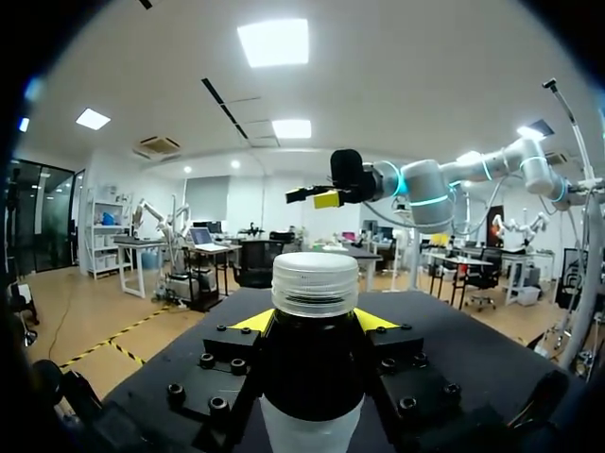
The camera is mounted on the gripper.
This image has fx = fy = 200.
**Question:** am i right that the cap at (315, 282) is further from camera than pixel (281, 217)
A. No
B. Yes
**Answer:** A

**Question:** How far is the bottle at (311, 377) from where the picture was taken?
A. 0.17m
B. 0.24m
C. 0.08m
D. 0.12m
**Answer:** C

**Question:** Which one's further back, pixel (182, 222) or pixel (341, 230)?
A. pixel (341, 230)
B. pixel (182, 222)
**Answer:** A

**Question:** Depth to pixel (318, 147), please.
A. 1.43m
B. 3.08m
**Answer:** B

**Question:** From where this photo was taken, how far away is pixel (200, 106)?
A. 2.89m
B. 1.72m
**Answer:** B

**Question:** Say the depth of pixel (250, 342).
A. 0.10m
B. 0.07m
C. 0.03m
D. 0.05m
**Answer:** B

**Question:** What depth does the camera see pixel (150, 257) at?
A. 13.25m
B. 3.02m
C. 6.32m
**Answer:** B

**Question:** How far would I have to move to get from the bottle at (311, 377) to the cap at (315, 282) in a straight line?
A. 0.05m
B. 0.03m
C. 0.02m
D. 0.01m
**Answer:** A

